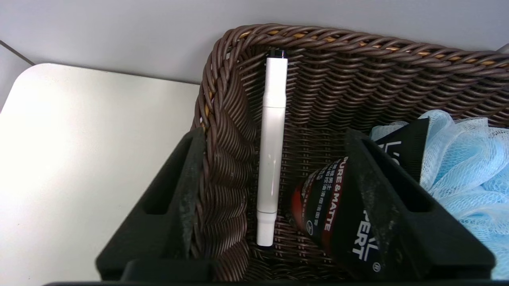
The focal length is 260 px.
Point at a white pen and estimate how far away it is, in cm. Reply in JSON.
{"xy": [271, 151], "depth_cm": 17.4}
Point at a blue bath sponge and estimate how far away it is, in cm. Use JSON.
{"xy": [465, 159], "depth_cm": 13.0}
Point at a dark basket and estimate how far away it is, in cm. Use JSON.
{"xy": [318, 44], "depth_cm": 16.2}
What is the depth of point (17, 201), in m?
0.235
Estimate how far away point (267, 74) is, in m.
0.168
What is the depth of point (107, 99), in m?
0.267
